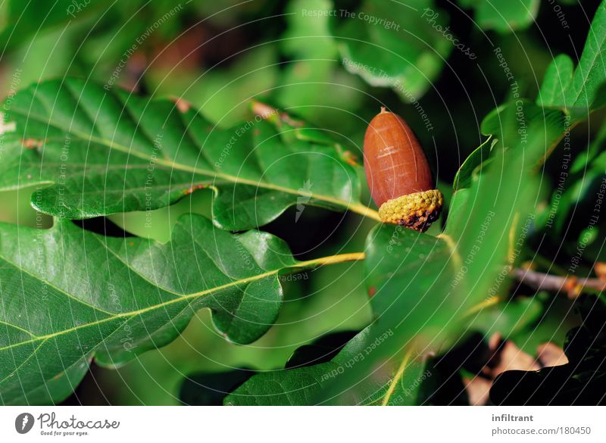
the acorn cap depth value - 19 cm
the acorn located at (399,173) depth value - 19 cm
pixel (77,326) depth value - 20 cm
